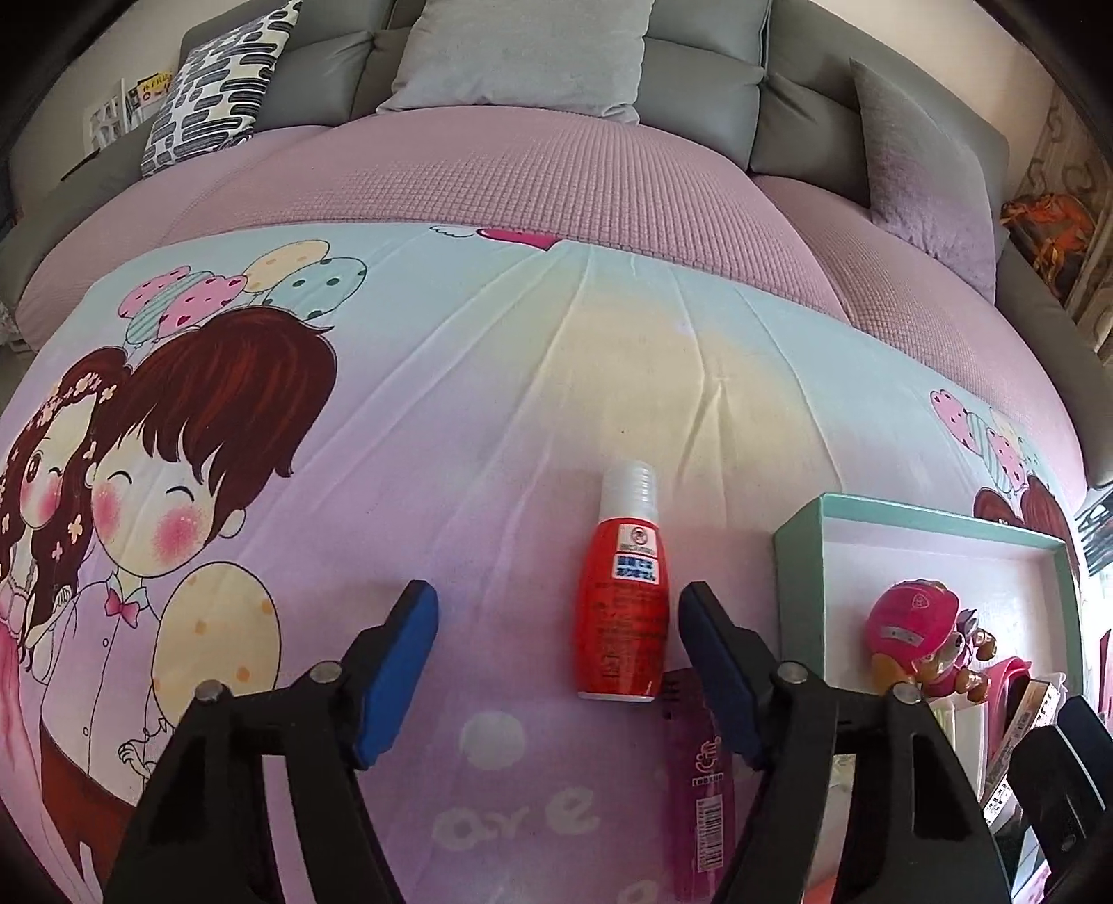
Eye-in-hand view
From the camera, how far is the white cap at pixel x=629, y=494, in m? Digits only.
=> 0.132
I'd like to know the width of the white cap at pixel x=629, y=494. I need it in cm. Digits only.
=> 1.8
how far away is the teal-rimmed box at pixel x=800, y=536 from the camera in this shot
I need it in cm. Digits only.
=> 12.4
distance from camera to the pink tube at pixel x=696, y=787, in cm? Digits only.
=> 9.4
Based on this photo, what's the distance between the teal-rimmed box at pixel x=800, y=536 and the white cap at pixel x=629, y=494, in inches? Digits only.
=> 2.4
